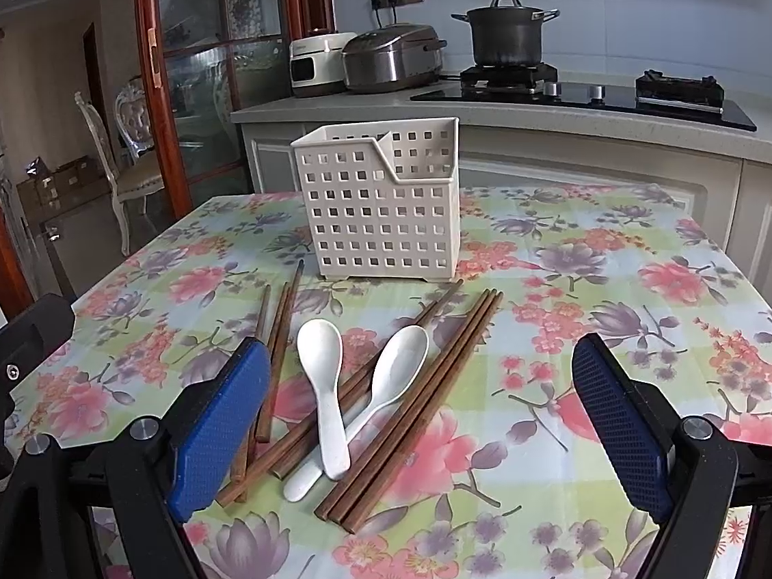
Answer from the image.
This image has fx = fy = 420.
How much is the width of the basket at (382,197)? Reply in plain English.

Just about 15.1 cm.

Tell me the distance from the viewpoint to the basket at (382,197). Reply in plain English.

It's roughly 38.8 cm from the lens.

